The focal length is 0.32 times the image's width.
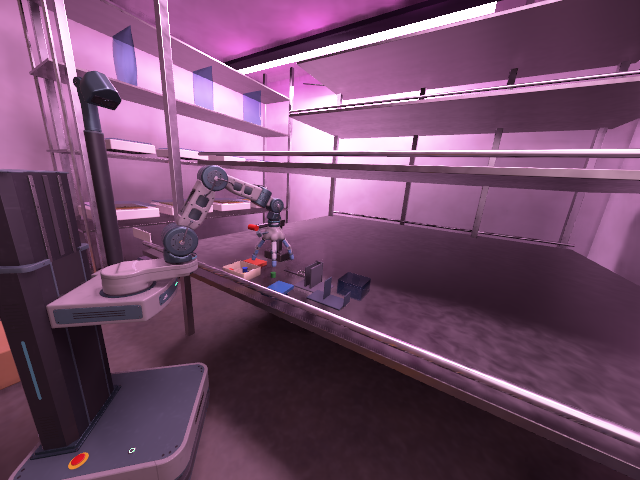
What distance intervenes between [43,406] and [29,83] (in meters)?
3.042

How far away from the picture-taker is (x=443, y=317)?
2.986 ft

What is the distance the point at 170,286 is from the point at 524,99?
2.318 metres

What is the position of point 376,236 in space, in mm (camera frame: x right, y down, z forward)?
(558, -35, 2253)

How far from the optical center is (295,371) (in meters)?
1.492

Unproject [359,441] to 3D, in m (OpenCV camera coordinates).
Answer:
(0.193, 0.982, 1.112)

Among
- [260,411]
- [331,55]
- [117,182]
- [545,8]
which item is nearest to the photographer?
[260,411]

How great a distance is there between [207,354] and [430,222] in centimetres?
313.6

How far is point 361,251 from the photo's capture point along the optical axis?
172.2cm

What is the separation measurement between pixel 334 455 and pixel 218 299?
1692 mm

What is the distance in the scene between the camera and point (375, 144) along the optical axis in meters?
3.524

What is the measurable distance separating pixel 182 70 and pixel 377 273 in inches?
152.74

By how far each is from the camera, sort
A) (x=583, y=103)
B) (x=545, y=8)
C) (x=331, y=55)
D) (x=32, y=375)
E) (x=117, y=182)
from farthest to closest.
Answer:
(x=117, y=182)
(x=331, y=55)
(x=583, y=103)
(x=545, y=8)
(x=32, y=375)

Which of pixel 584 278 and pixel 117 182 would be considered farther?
pixel 117 182

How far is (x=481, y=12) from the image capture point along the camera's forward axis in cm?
202.8

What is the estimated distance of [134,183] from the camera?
2951mm

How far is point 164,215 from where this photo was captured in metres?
2.696

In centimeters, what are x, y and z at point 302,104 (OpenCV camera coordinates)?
(-31.0, -240.4, 404.8)

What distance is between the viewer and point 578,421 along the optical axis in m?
0.479

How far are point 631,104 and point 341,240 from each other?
2.100 m

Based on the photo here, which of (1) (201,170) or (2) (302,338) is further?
(2) (302,338)

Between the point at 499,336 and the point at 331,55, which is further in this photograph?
the point at 331,55

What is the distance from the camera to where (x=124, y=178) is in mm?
2855
